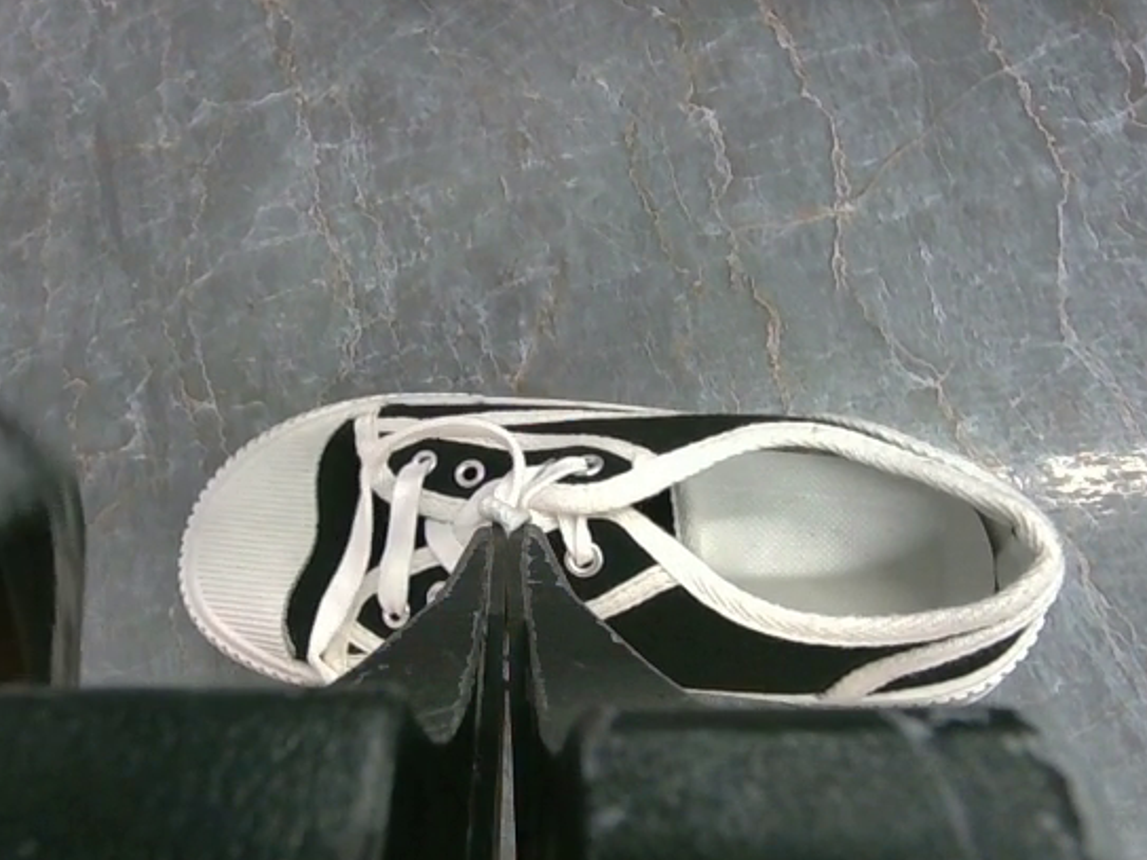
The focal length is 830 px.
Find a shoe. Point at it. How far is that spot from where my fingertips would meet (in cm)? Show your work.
Where the fingertips would meet: pixel (509, 546), depth ≈ 14.9 cm
Shoe: pixel (791, 561), depth ≈ 22.6 cm
Forward = object depth - fingertip depth = 22.6 - 14.9 = 7.7 cm
Right of the fingertips ≈ 7.6 cm
Down from the fingertips ≈ 1.4 cm
Straight-line distance = sqrt(forward^2 + right^2 + down^2) = sqrt(7.7^2 + 7.6^2 + 1.4^2) = 10.9 cm
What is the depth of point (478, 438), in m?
0.238
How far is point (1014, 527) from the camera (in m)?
0.171
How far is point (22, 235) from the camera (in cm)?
34.8
